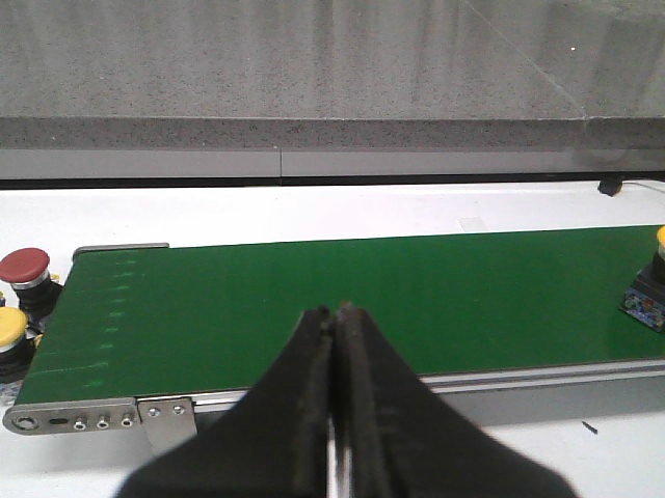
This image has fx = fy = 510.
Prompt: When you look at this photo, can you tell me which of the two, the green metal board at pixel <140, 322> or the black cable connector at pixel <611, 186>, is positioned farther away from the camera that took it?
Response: The more distant is the black cable connector.

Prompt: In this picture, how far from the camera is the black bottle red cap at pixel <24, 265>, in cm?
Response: 41.1cm.

